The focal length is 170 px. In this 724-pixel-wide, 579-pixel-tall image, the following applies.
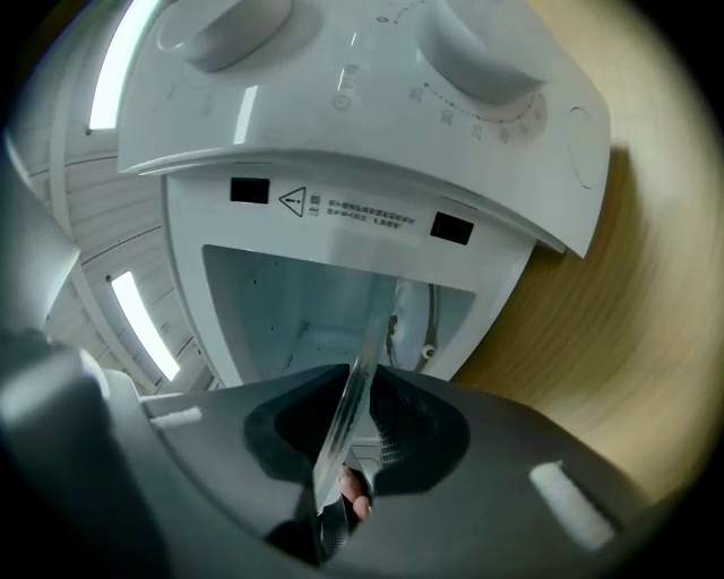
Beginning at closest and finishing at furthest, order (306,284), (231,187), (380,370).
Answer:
(231,187) < (380,370) < (306,284)

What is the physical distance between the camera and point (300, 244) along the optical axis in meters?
0.077

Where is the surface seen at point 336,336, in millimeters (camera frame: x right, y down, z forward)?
(-66, 125, 420)

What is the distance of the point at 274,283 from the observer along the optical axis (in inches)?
10.10

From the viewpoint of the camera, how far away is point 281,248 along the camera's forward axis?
0.256ft

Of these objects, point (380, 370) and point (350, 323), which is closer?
point (380, 370)

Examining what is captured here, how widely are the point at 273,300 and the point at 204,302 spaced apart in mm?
175

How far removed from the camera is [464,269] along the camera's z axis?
0.276ft

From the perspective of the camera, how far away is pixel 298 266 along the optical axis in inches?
12.93

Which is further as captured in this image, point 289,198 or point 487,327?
point 487,327

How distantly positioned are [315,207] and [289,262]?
0.248m

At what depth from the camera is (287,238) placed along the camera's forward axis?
0.248ft

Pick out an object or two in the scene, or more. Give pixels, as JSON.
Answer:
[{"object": "roller ring", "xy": [430, 339]}, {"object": "knob panel", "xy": [375, 78]}]

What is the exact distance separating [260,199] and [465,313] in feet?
0.430

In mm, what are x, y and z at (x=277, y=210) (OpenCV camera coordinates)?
(-39, -35, 69)

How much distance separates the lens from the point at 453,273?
0.279ft

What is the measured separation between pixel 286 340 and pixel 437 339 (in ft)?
0.991

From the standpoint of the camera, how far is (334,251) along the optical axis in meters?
0.079
